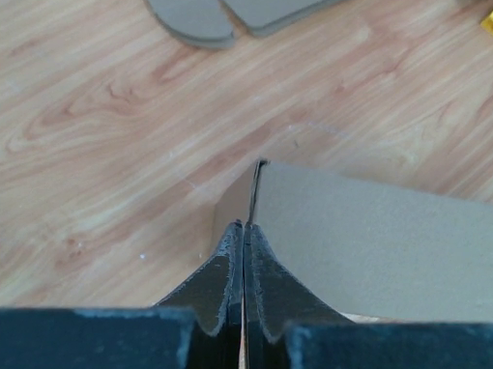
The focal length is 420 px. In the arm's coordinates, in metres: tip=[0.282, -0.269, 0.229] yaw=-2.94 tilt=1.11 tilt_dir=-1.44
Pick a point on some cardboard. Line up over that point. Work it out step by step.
Cardboard: pixel (407, 255)
Where the gripper would land: (209, 254)
Offset right in the picture ≈ 0.067 m
Offset up in the picture ≈ -0.008 m
Picture right, in the arm's axes = (cos(yaw), sin(yaw)) = (cos(-2.94), sin(-2.94)) = (-0.980, -0.200)
Picture up, in the arm's axes = (-sin(yaw), cos(yaw)) = (0.200, -0.980)
Move = offset right * picture right + offset up * picture up = 0.067 * (-0.980, -0.200) + (-0.008) * (0.200, -0.980) = (-0.067, -0.006) m
Goal = tip + move = (0.282, -0.269) + (-0.067, -0.006) = (0.215, -0.275) m
Length of the move = sqrt((-0.067)^2 + (-0.006)^2) = 0.067 m
Lined up before moving (within 0.02 m)? 0.067 >= 0.02, so no
